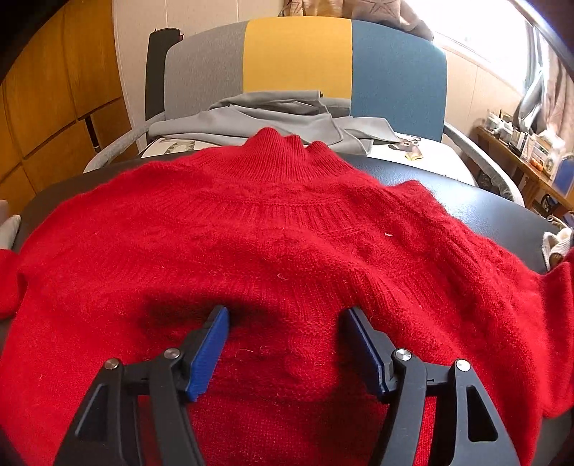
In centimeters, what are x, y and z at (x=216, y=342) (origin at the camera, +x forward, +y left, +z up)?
(9.6, 3.4, -4.5)

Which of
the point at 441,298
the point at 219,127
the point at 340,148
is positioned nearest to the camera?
the point at 441,298

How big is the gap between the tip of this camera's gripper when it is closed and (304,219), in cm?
7.0

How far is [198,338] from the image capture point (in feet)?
0.29

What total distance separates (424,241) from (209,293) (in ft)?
0.51

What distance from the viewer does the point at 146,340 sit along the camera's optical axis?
0.350ft

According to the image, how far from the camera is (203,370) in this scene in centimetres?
7.8

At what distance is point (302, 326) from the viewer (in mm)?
111

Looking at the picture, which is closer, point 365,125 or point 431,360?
point 431,360

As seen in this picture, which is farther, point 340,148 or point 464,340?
point 340,148

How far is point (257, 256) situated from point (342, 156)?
0.692 ft

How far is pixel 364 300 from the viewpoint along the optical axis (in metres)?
0.12

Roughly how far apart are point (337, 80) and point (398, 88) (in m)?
0.22

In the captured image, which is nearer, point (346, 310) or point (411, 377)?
point (411, 377)

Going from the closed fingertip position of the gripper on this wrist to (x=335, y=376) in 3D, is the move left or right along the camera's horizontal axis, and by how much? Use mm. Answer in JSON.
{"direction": "right", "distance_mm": 24}

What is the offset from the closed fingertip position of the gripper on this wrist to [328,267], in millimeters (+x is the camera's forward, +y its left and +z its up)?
(2, -24, 26)

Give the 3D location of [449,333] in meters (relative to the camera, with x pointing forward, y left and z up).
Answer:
(0.105, -0.105, -0.053)

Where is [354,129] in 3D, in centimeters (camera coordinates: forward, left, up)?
(48.7, -17.6, 31.0)

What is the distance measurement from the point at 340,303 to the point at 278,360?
47 millimetres

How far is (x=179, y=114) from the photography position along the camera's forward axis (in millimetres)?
720

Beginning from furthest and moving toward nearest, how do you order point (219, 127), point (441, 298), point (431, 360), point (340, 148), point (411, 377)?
point (219, 127)
point (340, 148)
point (441, 298)
point (431, 360)
point (411, 377)

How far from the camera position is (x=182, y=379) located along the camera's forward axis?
66 mm

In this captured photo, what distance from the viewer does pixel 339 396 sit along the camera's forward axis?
0.09 meters

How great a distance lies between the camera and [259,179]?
0.20 m

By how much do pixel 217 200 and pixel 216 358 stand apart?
0.427ft

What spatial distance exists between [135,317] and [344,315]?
0.13 metres

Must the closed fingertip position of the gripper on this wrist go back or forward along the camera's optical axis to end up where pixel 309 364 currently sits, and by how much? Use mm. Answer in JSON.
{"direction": "back", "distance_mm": 27}
